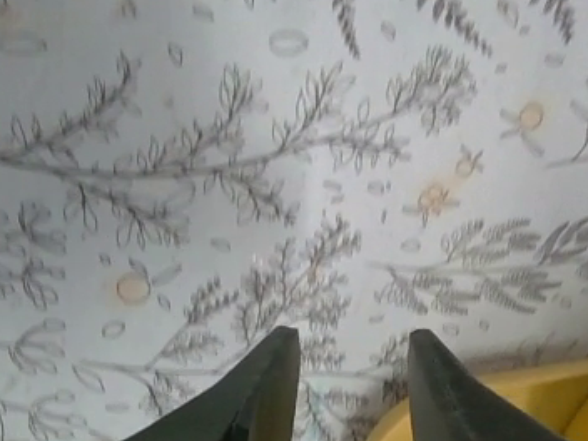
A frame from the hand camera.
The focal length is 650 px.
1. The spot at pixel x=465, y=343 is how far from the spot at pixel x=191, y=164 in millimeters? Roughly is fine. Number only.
114
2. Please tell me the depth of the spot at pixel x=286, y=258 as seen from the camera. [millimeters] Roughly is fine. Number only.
200
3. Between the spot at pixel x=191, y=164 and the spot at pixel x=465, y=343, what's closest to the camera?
spot at pixel x=191, y=164
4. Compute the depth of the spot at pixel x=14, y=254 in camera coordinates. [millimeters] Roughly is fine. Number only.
181
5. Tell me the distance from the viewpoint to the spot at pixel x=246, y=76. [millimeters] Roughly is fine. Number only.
182
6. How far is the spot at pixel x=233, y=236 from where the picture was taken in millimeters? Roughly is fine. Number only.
194
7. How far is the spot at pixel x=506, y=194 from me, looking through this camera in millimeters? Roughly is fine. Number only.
212
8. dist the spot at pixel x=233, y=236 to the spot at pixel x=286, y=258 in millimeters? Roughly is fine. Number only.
18
